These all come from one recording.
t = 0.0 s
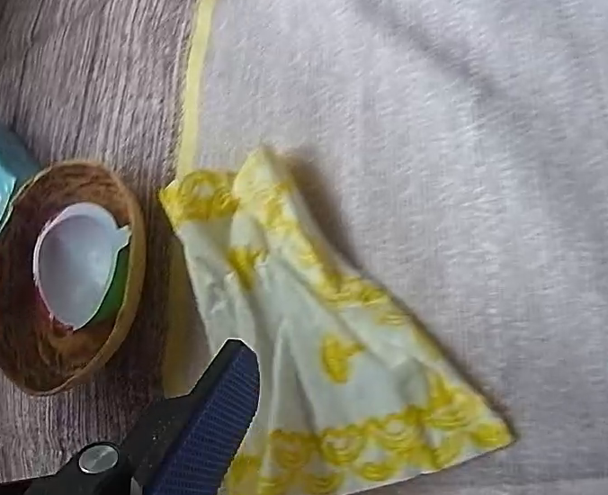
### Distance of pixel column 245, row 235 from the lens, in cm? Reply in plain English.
Around 19 cm.

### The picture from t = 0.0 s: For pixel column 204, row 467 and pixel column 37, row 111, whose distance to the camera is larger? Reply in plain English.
Pixel column 37, row 111 is the more distant one.

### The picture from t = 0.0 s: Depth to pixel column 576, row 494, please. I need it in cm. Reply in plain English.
Roughly 14 cm.

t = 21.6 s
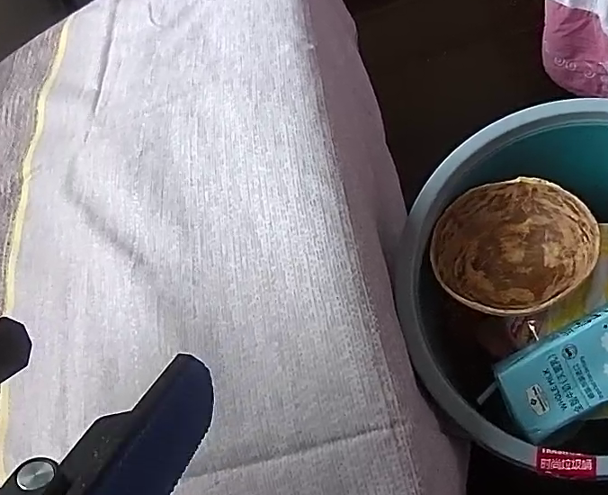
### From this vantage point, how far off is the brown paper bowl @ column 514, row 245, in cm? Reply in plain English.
The depth is 34 cm.

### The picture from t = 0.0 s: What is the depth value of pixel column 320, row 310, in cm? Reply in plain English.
18 cm.

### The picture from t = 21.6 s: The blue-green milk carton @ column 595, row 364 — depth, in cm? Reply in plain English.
The blue-green milk carton @ column 595, row 364 sits about 27 cm away.

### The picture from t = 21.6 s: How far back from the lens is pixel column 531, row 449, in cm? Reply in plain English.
That's 25 cm.

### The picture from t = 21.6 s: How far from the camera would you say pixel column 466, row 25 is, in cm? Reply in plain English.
The depth is 102 cm.

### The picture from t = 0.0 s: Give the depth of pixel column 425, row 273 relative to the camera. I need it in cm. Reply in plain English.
Close to 17 cm.

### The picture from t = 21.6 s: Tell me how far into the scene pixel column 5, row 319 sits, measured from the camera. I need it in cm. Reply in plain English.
Somewhere near 17 cm.

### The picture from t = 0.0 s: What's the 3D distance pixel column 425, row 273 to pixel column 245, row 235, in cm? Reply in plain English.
Close to 6 cm.

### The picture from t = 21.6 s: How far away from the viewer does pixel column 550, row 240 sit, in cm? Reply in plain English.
It's roughly 33 cm from the lens.

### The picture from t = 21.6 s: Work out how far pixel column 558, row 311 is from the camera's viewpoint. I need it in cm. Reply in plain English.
It's 30 cm away.

